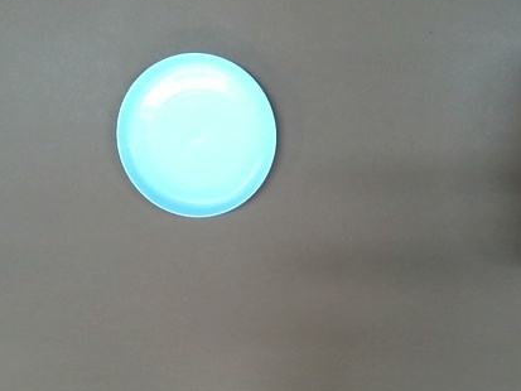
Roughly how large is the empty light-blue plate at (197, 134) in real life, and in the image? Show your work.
Physical size ≈ 18.5 cm
Edges: (196, 53), (196, 217)
Apparent size = 217 − 53 = 164 px
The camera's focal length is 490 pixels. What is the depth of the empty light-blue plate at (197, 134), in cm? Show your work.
Depth = focal length × physical size ÷ apparent size = 490 × 18.5 ÷ 164 = 55.3 cm
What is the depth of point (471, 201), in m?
0.58
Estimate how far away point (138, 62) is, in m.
0.56
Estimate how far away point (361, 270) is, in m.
0.61
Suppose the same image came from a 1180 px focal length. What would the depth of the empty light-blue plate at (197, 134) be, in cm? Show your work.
Depth = focal length × physical size ÷ apparent size = 1180 × 18.5 ÷ 164 = 133.1 cm
